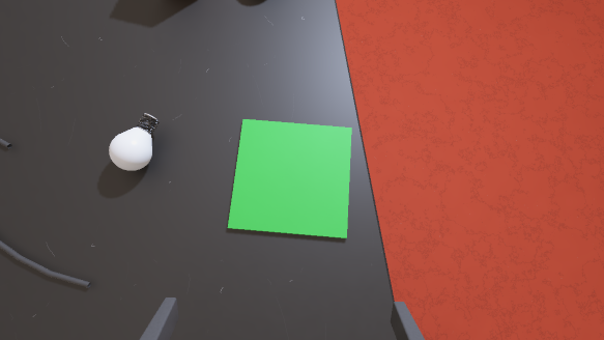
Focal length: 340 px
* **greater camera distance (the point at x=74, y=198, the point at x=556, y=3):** The point at x=556, y=3
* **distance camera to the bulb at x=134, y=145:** 0.257m
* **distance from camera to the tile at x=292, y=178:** 0.278m
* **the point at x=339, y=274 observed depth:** 0.260m
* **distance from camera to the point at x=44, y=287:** 0.253m
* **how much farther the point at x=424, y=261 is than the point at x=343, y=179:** 0.886m
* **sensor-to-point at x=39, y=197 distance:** 0.273m
